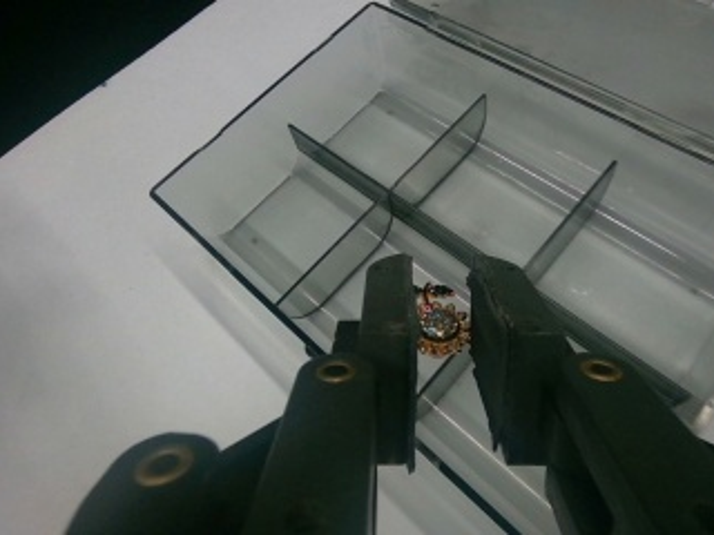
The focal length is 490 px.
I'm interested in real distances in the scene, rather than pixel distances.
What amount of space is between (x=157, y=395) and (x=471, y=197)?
14.8 cm

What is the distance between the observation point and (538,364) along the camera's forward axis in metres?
0.073

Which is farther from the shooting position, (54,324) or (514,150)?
(54,324)

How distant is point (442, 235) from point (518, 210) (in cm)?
3.8

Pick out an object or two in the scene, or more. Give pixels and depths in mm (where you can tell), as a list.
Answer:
- box lid (652, 67): 184 mm
- clear stone (442, 324)

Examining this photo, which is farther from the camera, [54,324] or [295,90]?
[54,324]

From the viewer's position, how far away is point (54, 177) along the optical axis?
0.266 meters

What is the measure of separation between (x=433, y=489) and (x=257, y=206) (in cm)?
13.9

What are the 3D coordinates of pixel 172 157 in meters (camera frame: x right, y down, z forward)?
(-0.092, -0.056, 0.253)

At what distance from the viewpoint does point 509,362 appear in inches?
2.95

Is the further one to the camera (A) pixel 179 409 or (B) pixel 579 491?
(A) pixel 179 409

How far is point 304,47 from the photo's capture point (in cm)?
26.8

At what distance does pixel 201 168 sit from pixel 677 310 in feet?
0.591

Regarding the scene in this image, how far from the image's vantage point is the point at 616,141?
16.2 cm

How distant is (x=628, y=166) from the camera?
0.168m

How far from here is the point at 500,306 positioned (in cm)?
8.2

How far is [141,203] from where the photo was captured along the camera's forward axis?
244 millimetres

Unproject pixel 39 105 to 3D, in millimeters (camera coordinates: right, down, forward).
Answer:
(-184, -94, 297)
